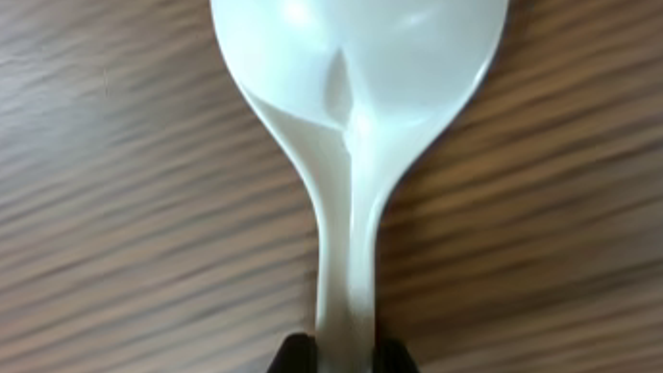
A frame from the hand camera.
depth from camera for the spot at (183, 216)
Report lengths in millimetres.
96 millimetres
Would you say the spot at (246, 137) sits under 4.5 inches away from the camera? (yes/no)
yes
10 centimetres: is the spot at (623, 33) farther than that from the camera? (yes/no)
no
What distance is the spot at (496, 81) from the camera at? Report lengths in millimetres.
80 millimetres
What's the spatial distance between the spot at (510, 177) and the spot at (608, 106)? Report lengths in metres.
0.016 metres
